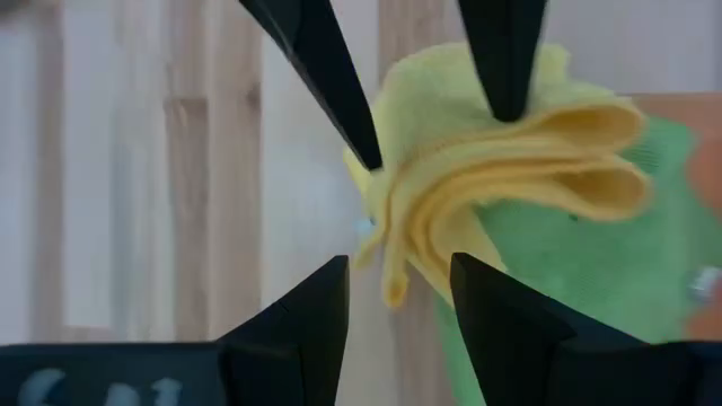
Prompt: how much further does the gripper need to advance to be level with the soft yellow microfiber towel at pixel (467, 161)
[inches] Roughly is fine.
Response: 1 inch along the approach axis.

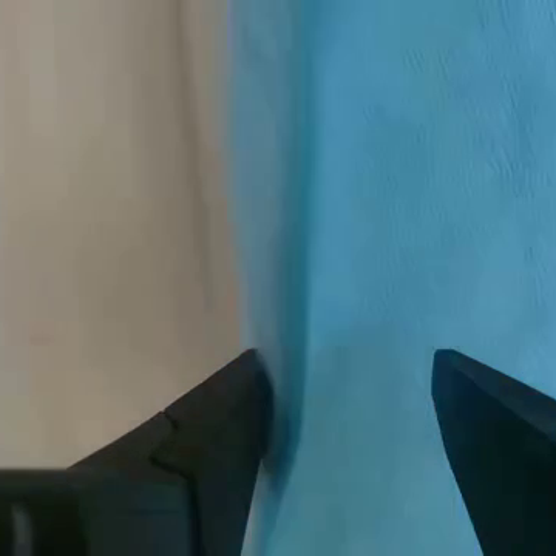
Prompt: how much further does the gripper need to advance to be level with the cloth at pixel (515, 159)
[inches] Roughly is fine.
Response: 2 inches along the approach axis.

